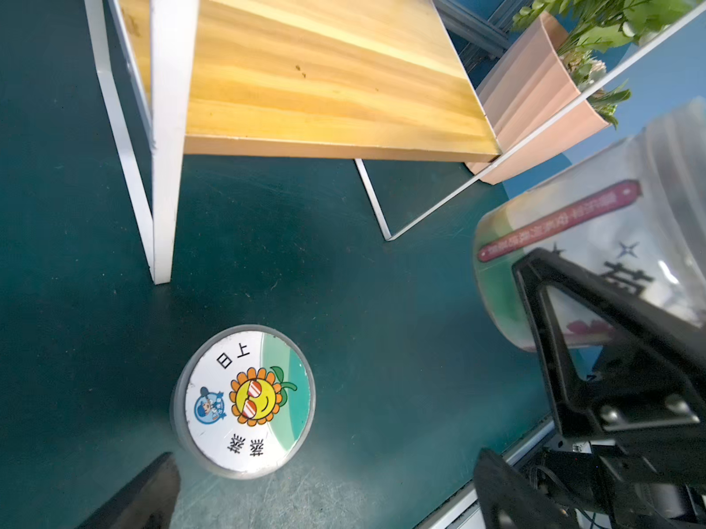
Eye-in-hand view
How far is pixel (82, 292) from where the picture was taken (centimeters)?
19.7
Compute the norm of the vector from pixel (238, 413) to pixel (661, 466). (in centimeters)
18.9
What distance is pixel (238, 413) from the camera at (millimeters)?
156
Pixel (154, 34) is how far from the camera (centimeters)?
7.8
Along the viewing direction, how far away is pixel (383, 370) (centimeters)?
32.3
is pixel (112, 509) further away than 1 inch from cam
Yes.
